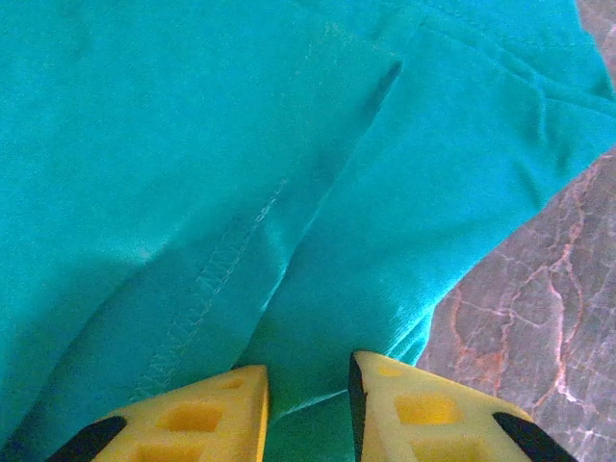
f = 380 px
**What's the spacing between the jaw tips and the teal cloth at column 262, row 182? Tell me briefly.**
0.048 meters away.

